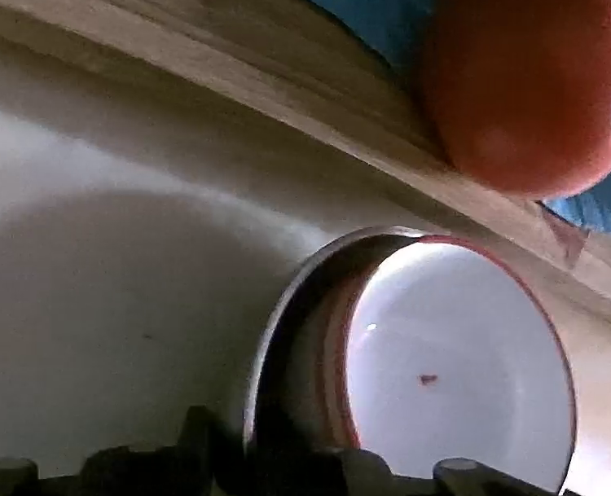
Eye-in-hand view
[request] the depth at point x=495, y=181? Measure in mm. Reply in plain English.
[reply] It's roughly 171 millimeters from the lens.
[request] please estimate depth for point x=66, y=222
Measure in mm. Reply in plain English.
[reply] Looks like 166 millimeters.
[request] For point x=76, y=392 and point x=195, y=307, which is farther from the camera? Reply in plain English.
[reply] Point x=195, y=307 is the farther one.
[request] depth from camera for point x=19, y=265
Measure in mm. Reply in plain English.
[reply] 156 millimeters or so.
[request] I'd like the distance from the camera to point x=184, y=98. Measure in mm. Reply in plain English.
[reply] Maybe 141 millimeters.
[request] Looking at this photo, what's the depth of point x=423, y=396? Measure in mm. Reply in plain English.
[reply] It's roughly 172 millimeters from the lens.
